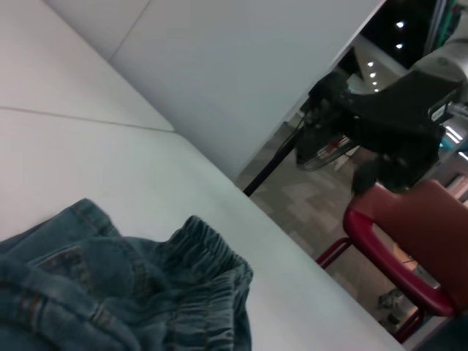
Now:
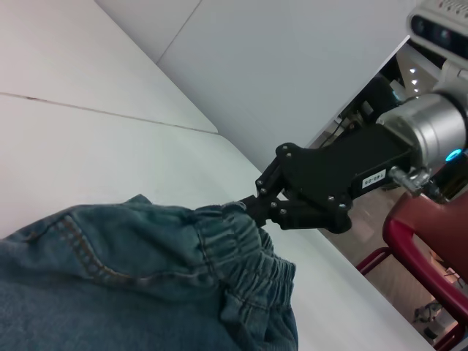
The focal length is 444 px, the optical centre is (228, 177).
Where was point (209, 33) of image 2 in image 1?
[161, 30]
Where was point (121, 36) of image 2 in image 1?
[70, 34]
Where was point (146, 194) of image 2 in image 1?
[92, 198]
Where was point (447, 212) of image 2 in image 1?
[403, 201]
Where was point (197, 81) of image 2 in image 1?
[150, 79]
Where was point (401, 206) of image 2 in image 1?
[359, 197]
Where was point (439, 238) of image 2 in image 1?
[397, 226]
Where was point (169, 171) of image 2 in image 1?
[118, 172]
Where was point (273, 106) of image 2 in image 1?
[228, 103]
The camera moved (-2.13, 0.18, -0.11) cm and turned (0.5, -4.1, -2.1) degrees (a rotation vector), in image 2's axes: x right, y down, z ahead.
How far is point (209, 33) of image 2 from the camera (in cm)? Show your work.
In image 1: (161, 30)
Lens distortion: small
Without the rotation = (161, 30) rotated by (-0.5, 4.1, 2.1) degrees = (199, 34)
Parallax in x = 199 - 209 = -10 px
Pixels from centre = 199 - 228 = -29 px
Depth = (focal length · move right - pixels from centre · move ahead) / parallax = (444 · (-2.13) - (-29) · (-0.11)) / (-10) = (-945.72 - 3.19) / (-10) = -948.91 / (-10) = 94.9 cm
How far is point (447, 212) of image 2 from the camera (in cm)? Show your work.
In image 1: (403, 201)
Lens distortion: small
Without the rotation = (403, 201) rotated by (-0.5, 4.1, 2.1) degrees = (440, 213)
Parallax in x = 440 - 447 = -7 px, too small to triangulate
Depth ≈ 162.0 cm
